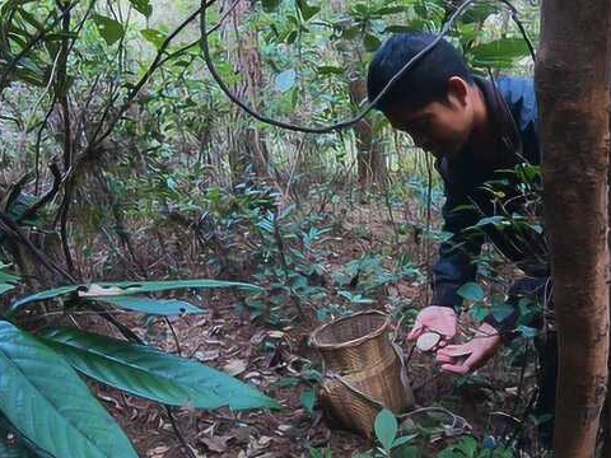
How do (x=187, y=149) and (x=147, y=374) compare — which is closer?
(x=147, y=374)

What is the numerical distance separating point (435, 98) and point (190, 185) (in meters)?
1.33

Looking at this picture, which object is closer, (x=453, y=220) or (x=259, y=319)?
(x=453, y=220)

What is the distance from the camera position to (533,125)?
5.21ft

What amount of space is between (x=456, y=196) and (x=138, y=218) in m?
1.16

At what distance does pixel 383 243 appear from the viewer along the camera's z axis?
8.83 feet

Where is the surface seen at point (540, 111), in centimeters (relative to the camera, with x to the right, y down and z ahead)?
(26, -13, 78)

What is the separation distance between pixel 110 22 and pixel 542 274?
1.13m

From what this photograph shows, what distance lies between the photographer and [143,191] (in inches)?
87.4

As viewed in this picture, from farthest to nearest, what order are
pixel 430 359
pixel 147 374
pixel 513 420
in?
pixel 430 359, pixel 513 420, pixel 147 374

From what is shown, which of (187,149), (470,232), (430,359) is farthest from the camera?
(187,149)

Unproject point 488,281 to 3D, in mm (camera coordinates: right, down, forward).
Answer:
(451, 130, 1722)

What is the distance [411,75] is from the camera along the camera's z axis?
4.66 feet

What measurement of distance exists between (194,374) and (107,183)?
1.39 m

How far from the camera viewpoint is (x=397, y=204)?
288 centimetres

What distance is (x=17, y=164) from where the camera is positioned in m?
2.03

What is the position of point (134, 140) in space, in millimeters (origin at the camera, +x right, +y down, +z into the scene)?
(-533, -275, 2214)

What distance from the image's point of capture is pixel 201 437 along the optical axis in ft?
5.79

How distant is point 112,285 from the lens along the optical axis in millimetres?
942

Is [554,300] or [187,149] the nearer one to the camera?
[554,300]

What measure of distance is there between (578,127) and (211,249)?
178 cm

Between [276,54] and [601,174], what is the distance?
252cm

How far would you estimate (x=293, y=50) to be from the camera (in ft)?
10.3
